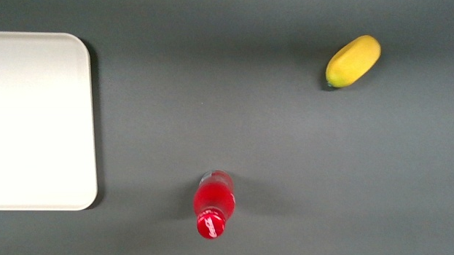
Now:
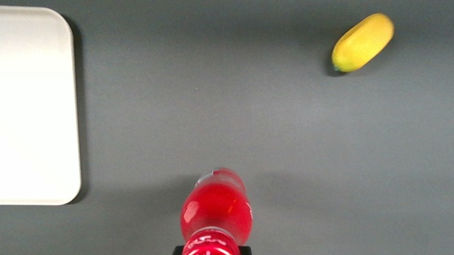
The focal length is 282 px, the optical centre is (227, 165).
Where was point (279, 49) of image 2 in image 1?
[277, 67]
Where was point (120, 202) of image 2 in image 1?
[133, 206]
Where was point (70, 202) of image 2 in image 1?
[88, 207]
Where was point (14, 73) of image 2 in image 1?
[37, 91]
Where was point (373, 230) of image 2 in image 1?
[365, 231]
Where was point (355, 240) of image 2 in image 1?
[348, 239]
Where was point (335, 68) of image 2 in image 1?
[329, 84]
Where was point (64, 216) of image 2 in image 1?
[82, 220]
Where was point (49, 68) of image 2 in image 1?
[69, 86]
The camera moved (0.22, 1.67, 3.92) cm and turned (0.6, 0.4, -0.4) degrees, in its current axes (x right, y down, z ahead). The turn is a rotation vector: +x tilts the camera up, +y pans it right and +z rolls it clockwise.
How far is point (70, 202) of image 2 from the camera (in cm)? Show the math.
In image 1: (88, 207)
Lens distortion: small
Without the rotation = (88, 207) rotated by (-0.6, -0.4, 0.4) degrees = (85, 209)
Disparity in x = 85 - 70 = 15 px
Pixels from centre = 85 - 227 = -142 px
Depth = (focal length * move right - pixels from centre * move ahead) / disparity = (282 * 0.22 - (-142) * 3.92) / 15 = (62.04 - (-556.64)) / 15 = 618.68 / 15 = 41.2 cm
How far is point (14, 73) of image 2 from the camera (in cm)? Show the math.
In image 1: (37, 91)
Lens distortion: small
Without the rotation = (37, 91) rotated by (-0.6, -0.4, 0.4) degrees = (35, 92)
Disparity in x = 35 - 14 = 21 px
Pixels from centre = 35 - 227 = -192 px
Depth = (focal length * move right - pixels from centre * move ahead) / disparity = (282 * 0.22 - (-192) * 3.92) / 21 = (62.04 - (-752.64)) / 21 = 814.68 / 21 = 38.8 cm
